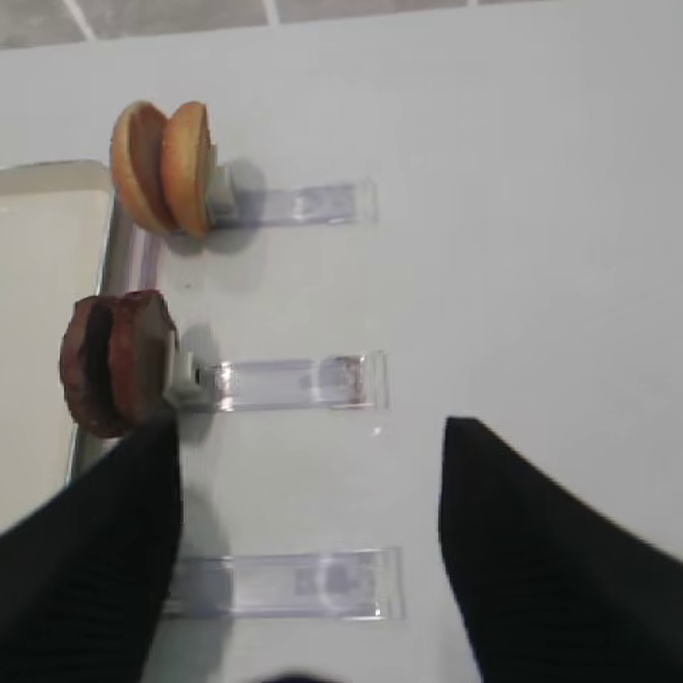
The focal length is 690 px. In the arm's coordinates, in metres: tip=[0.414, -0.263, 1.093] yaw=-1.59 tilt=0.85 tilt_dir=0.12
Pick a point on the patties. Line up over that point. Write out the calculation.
Patties: at (118, 360)
Spot straight below the gripper: (394, 603)
Offset right in the picture ≈ -0.143 m
Offset up in the picture ≈ 0.121 m
Picture right, in the arm's axes = (cos(yaw), sin(yaw)) = (cos(-1.59), sin(-1.59)) = (-0.019, -1.000)
Picture up, in the arm's axes = (-sin(yaw), cos(yaw)) = (1.000, -0.019)
Move = offset right × picture right + offset up × picture up = -0.143 × (-0.019, -1.000) + 0.121 × (1.000, -0.019) = (0.124, 0.141) m
Target = tip + move = (0.414, -0.263) + (0.124, 0.141) = (0.538, -0.122) m
Distance to move = √(0.124² + 0.141²) = 0.188 m
Lined up to begin with (within 0.02 m)? 0.188 ≥ 0.02, so no
